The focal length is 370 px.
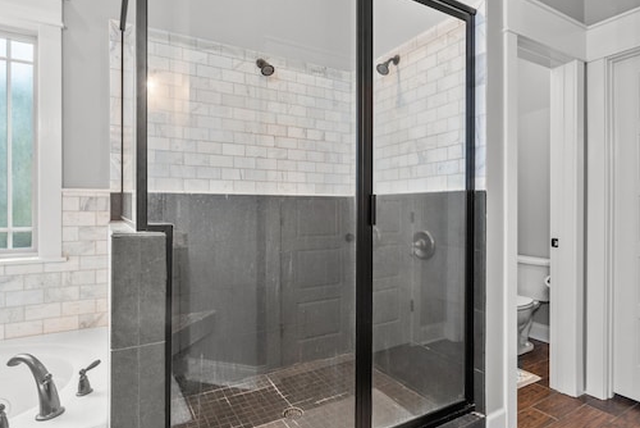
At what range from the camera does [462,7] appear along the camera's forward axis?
197 centimetres

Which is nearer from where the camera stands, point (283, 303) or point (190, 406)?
point (190, 406)

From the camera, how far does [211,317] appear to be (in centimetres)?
178

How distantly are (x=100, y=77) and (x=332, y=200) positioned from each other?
153 centimetres

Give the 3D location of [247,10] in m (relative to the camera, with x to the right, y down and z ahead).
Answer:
(-0.43, -1.19, 2.18)

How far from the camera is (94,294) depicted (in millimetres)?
2097

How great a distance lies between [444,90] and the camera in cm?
203

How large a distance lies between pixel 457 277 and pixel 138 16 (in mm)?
1893

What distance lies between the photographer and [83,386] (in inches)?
53.8

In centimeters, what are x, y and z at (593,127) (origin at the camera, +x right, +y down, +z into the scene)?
(176, -56, 242)

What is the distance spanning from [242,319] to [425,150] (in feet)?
4.43

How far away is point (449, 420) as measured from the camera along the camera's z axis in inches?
74.4

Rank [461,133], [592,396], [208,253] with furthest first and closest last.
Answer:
[592,396], [461,133], [208,253]

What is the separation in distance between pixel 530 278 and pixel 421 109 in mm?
2366

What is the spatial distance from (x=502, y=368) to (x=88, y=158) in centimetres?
260

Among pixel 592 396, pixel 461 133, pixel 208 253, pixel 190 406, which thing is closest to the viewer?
pixel 190 406

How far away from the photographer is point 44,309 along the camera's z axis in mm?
1972

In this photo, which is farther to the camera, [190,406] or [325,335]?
[325,335]

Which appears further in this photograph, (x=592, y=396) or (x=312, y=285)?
(x=592, y=396)

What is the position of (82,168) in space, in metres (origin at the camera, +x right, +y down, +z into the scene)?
(-1.36, -0.26, 2.10)

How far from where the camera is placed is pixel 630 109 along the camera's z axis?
2.32 m

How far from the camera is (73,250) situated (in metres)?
2.06

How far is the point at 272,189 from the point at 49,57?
55.2 inches
